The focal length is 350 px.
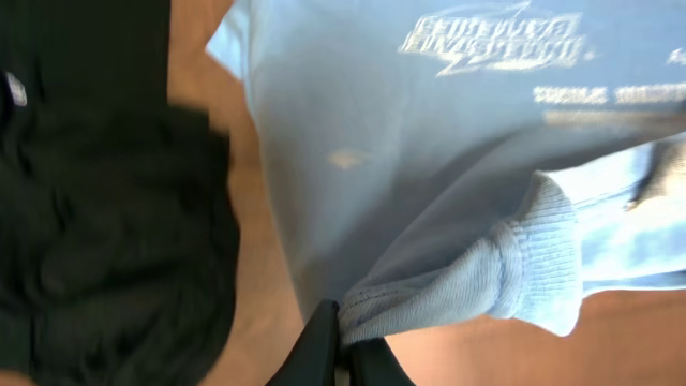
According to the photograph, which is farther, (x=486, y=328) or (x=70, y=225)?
(x=486, y=328)

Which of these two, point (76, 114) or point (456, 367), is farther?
point (456, 367)

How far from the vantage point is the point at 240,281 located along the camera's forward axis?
0.362 meters

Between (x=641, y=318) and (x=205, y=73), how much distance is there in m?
0.501

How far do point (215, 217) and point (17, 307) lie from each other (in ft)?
0.705

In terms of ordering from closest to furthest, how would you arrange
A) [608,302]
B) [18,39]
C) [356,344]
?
[356,344] → [18,39] → [608,302]

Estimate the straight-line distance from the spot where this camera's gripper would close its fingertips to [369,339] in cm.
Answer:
2.7

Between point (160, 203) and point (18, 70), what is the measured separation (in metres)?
0.154

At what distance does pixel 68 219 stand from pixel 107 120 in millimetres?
91

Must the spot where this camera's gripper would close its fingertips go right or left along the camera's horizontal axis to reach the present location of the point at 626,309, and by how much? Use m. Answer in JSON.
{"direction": "right", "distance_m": 0.297}

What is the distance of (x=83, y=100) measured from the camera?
293 millimetres

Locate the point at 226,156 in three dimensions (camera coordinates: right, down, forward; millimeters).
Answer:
(-109, -35, 322)

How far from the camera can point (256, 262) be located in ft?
1.165

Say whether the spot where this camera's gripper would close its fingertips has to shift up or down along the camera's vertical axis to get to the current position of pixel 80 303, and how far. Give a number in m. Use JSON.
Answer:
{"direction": "down", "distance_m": 0.074}

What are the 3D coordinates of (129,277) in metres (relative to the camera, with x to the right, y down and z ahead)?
(-0.203, 0.078, 0.326)

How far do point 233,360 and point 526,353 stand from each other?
1.072 feet

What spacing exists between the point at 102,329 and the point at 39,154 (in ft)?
0.638

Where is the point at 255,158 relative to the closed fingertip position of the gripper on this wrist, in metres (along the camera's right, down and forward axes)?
(-0.082, -0.067, 0.230)

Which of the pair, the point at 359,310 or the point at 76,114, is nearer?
the point at 359,310

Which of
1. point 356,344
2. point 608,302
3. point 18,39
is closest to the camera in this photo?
point 356,344

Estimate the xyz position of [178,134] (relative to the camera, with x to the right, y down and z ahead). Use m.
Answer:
(-0.143, -0.051, 0.300)

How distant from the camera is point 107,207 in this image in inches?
11.65

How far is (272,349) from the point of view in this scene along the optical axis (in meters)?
0.385

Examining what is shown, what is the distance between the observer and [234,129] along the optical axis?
318mm

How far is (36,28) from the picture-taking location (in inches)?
10.94

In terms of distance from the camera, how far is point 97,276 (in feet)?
1.019

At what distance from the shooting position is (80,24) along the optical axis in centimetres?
28.0
